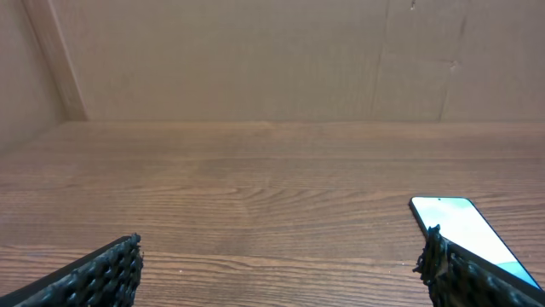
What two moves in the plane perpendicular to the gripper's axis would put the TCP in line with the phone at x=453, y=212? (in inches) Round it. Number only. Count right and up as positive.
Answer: (9, -6)
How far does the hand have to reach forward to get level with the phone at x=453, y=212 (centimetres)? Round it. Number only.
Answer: 20
